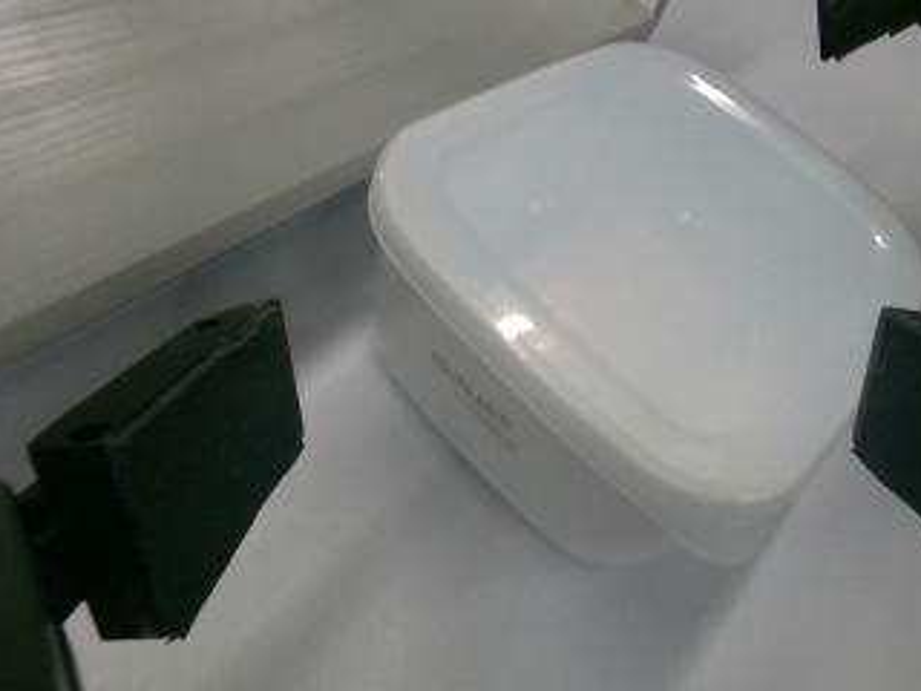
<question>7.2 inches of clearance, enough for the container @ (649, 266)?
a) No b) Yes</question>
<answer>b)</answer>
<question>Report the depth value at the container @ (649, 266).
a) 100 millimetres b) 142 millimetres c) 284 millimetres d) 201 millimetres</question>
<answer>b)</answer>
